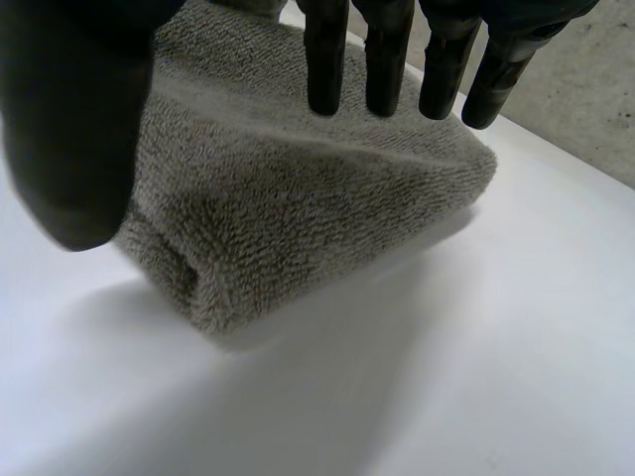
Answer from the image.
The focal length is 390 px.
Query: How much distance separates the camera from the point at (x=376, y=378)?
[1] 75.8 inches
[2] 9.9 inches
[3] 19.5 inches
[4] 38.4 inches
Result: 2
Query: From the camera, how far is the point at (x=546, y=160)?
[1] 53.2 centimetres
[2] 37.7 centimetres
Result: 1
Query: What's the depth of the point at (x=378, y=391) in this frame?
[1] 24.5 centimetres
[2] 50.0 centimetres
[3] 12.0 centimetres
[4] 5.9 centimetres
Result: 1
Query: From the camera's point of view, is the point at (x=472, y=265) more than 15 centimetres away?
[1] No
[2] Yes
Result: 2
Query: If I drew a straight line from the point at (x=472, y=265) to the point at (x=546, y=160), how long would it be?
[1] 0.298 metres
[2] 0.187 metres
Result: 1
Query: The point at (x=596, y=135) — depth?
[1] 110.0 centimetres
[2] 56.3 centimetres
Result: 2
